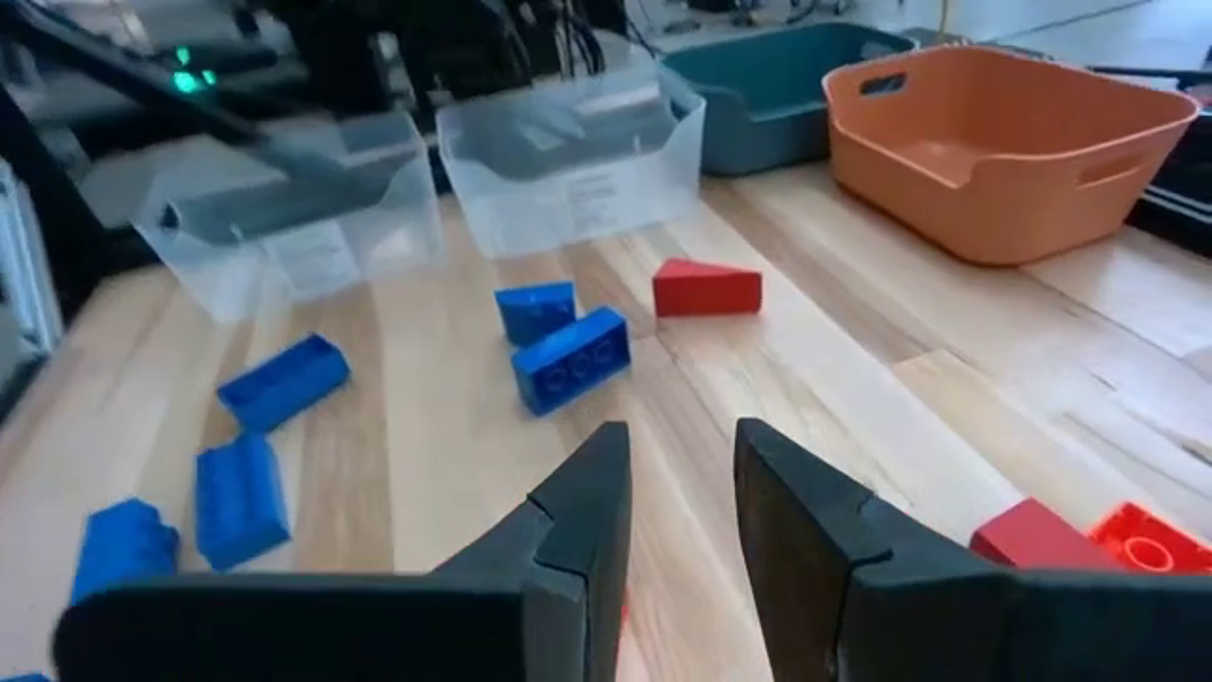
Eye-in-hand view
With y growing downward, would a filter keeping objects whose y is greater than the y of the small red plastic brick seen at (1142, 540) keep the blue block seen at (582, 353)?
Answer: No
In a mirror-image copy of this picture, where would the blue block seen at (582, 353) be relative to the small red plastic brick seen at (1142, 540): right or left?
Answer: Right
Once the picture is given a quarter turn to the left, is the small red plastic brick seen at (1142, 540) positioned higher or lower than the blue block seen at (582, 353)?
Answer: Higher
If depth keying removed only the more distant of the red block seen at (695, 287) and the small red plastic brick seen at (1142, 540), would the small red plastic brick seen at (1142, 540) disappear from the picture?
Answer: No
